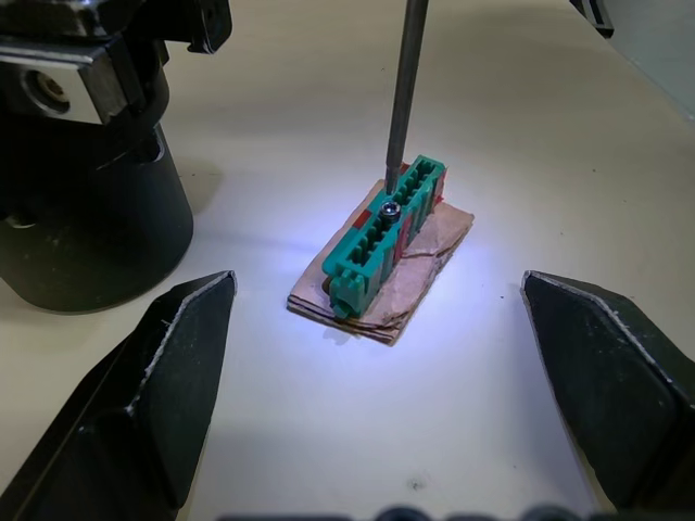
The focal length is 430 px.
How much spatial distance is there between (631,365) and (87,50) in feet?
0.299

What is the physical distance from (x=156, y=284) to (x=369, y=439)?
0.206ft

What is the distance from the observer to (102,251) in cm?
8.9

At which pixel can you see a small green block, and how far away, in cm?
[386,230], 9.8 cm

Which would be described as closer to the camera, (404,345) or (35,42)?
(35,42)

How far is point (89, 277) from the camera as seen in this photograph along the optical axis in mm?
92

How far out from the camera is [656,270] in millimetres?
111

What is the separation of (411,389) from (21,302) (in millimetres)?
94

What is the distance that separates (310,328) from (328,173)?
0.177 ft

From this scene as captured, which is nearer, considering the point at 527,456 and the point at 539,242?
the point at 527,456

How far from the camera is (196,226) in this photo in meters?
0.119

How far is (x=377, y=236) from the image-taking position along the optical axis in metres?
0.099

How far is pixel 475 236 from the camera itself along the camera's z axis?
0.119 m

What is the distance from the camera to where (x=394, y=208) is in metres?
0.097

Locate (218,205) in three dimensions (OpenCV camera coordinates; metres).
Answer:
(-0.037, -0.016, 0.124)

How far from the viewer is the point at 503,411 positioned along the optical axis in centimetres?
8.8

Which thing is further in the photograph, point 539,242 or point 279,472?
point 539,242

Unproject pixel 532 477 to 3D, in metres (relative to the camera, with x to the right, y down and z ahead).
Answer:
(0.036, 0.041, 0.080)
